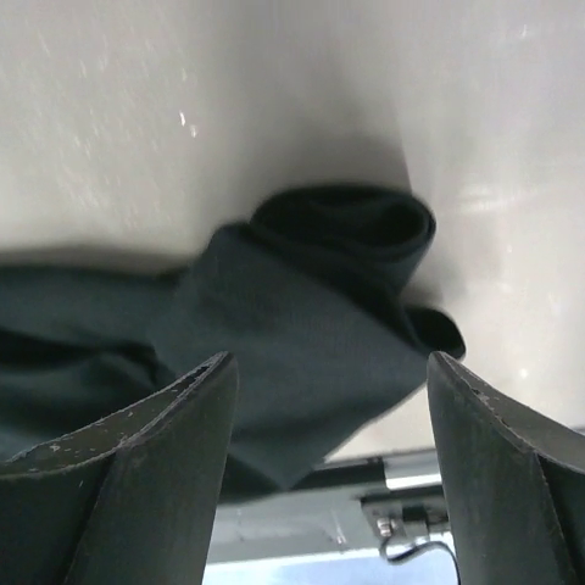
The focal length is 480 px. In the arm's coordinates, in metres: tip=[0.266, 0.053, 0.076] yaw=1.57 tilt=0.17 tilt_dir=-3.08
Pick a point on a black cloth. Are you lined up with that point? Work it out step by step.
Black cloth: at (293, 289)
Where the gripper would land: (333, 303)
Gap right in the picture ≈ -0.014 m
Gap up in the picture ≈ 0.005 m
Picture right, in the arm's axes = (cos(yaw), sin(yaw)) = (cos(1.57), sin(1.57)) = (0.001, 1.000)
Picture up, in the arm's axes = (-sin(yaw), cos(yaw)) = (-1.000, 0.001)
Move = gap right × picture right + gap up × picture up = -0.014 × (0.001, 1.000) + 0.005 × (-1.000, 0.001) = (-0.005, -0.014) m
Target = tip + move = (0.266, 0.053) + (-0.005, -0.014) = (0.261, 0.039) m
Length of the move = √((-0.005)² + (-0.014)²) = 0.015 m
Lined up (within 0.02 m)? 0.015 < 0.02, so yes
